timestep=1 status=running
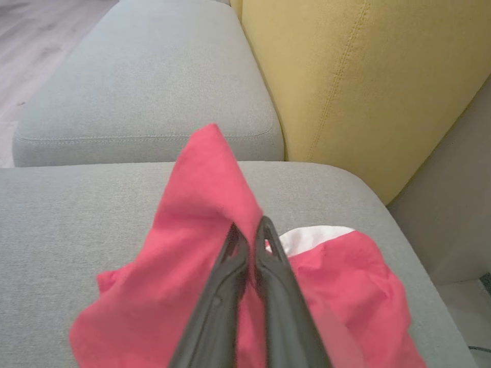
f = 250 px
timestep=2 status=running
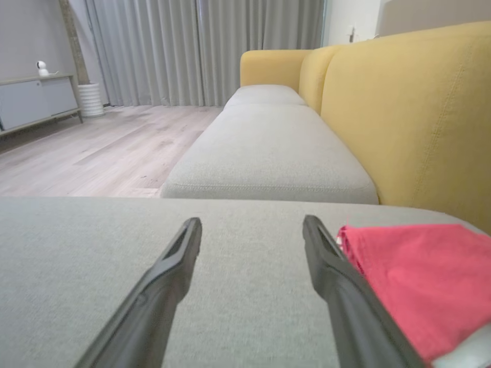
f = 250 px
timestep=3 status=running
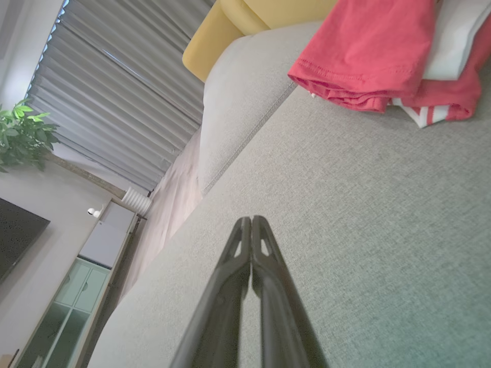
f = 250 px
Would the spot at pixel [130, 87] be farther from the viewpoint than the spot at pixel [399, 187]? yep
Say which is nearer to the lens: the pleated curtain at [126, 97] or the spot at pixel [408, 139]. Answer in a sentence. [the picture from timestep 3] The nearer one is the spot at pixel [408, 139].
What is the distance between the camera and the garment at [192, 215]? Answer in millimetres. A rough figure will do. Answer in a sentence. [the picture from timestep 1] Its depth is about 113 mm.
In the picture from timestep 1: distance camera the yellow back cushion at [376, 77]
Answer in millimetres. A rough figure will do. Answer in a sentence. I'd estimate 400 mm.
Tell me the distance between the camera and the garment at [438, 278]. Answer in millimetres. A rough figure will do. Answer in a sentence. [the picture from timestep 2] The depth is 215 mm.
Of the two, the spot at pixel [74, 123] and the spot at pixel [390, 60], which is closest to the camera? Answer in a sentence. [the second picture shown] It's the spot at pixel [390, 60].
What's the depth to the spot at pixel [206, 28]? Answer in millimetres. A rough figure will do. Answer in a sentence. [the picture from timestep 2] That's 3358 mm.
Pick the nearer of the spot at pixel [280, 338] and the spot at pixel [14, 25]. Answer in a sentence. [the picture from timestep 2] It's the spot at pixel [280, 338].
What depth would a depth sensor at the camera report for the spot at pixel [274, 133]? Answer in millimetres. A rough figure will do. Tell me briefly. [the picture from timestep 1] Somewhere near 563 mm.
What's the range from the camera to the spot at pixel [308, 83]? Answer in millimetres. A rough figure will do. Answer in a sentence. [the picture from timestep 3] The depth is 253 mm.
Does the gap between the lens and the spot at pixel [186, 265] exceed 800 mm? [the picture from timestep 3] nope
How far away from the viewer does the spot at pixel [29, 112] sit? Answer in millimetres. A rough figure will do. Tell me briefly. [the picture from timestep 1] Looks like 505 mm.
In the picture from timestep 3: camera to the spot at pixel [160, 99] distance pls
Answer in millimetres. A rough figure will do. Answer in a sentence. The spot at pixel [160, 99] sits about 3650 mm away.
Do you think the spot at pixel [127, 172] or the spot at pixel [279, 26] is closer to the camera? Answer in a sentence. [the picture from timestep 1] It looks like the spot at pixel [127, 172] is nearer.
